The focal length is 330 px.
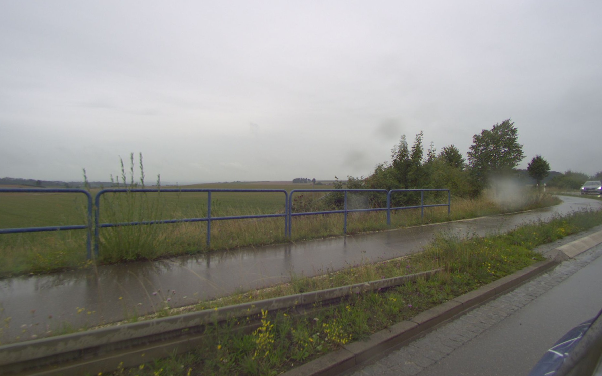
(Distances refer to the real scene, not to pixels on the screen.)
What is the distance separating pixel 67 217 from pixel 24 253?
1.15 meters

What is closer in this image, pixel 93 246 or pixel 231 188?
pixel 93 246

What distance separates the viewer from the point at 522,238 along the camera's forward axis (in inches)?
313

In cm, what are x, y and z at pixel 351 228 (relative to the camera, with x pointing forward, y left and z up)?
(914, -139, -108)

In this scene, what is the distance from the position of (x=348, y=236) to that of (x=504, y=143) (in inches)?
902

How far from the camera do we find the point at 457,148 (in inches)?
1839

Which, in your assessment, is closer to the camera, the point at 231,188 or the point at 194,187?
the point at 194,187

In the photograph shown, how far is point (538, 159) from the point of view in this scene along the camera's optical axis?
59.2m

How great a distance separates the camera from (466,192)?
80.7 ft

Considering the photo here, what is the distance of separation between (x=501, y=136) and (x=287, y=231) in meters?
25.2

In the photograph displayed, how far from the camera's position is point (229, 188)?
6.89 metres

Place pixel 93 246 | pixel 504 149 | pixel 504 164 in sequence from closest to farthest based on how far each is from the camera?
pixel 93 246
pixel 504 164
pixel 504 149

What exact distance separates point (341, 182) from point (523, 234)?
10206 mm

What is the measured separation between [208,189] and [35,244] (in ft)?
10.1

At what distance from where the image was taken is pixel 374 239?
1016cm

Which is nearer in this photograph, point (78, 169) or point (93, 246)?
point (78, 169)

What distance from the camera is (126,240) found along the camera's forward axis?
603 cm

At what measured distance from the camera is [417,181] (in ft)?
58.8

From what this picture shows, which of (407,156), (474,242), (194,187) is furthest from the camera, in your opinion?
(407,156)

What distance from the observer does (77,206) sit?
4990 mm

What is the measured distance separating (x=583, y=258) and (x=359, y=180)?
454 inches

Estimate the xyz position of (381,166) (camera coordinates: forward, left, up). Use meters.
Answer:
(20.18, -4.80, 1.21)

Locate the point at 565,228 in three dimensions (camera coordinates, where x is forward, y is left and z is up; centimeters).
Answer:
(970, -748, -111)
